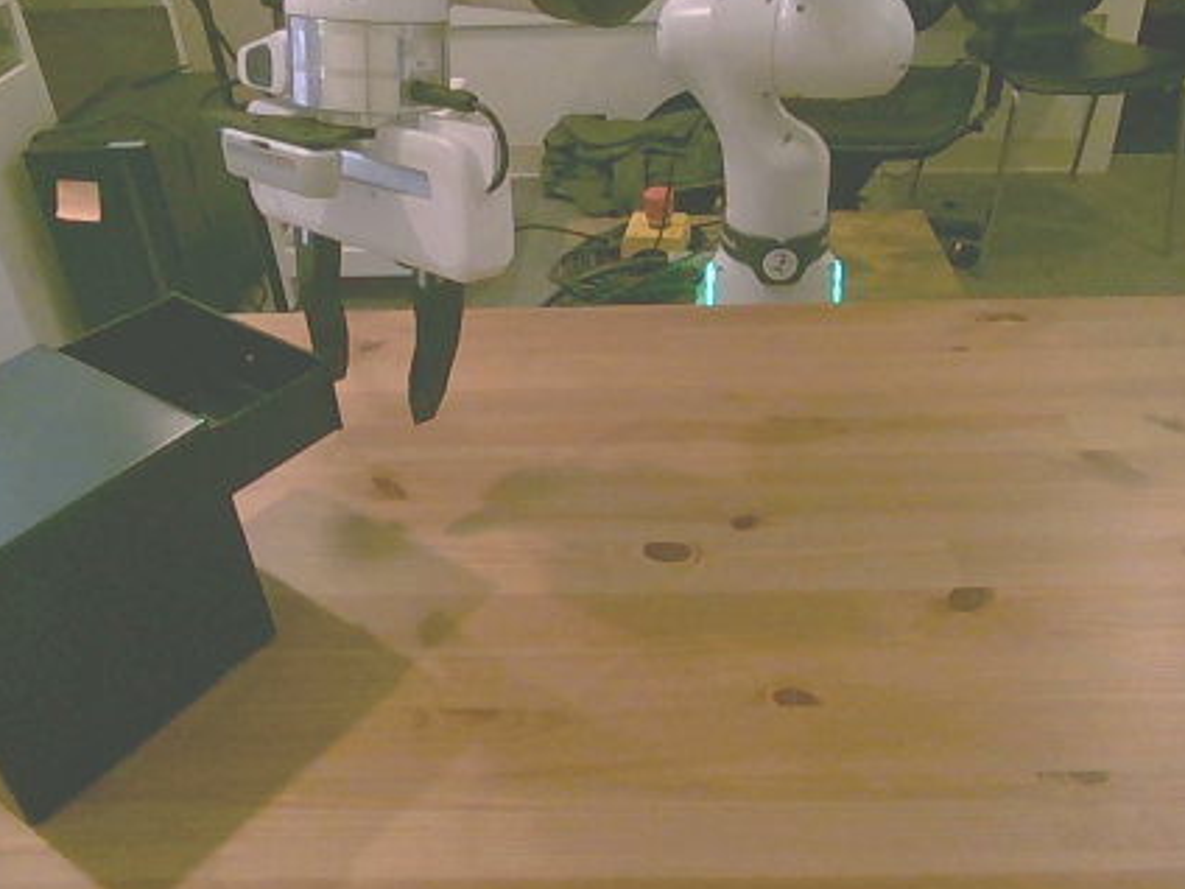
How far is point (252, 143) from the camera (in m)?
0.65
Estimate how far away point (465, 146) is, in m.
0.54
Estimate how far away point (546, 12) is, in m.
0.61
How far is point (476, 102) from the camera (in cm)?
54.3
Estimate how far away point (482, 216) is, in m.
0.55
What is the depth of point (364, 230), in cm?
60.3
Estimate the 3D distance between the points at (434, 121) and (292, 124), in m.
0.11
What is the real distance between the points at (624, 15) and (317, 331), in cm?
26.5
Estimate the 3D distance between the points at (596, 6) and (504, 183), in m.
0.11
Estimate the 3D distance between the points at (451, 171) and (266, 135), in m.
0.16
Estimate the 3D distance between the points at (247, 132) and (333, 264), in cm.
9.1
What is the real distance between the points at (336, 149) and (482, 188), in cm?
10.9
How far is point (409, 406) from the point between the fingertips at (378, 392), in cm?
4.5
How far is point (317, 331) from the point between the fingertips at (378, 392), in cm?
5.5
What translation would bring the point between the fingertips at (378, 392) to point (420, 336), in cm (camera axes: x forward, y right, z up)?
-5.9, 3.6, 3.1
